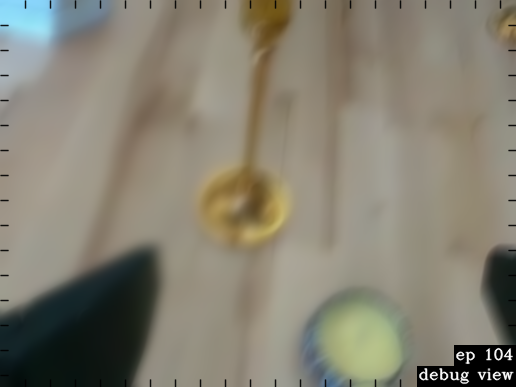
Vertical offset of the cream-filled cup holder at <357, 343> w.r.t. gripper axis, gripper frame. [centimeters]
In the gripper frame, the vertical correction needed to align with the cream-filled cup holder at <357, 343> is 13.3 cm down.
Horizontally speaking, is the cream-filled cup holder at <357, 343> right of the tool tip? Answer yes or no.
Yes
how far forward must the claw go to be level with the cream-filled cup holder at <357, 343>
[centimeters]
Only counting the approach direction, the cream-filled cup holder at <357, 343> is forward of the fingertip plane by 14.3 cm.
